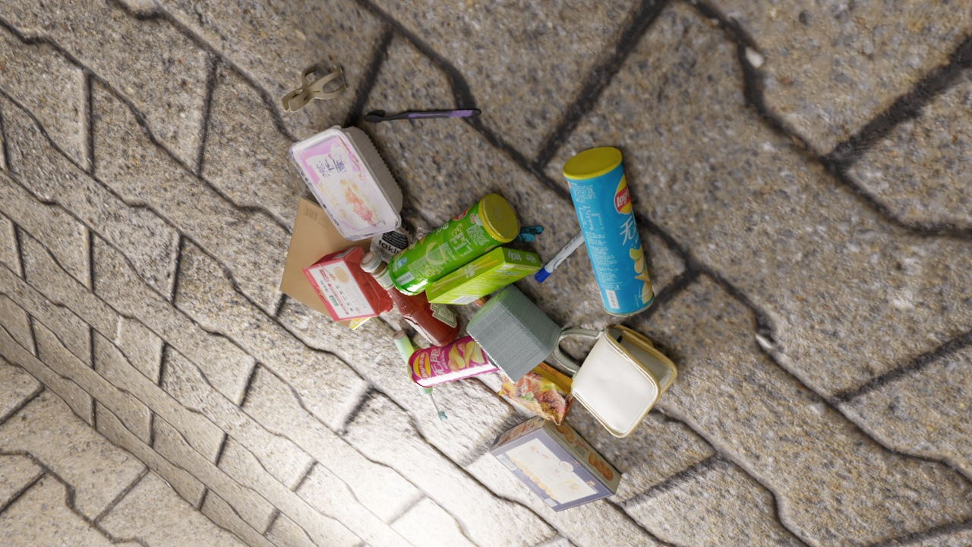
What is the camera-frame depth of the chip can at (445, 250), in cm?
100.7
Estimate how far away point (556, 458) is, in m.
1.24
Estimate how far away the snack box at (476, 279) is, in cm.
101.1
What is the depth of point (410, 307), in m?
1.09
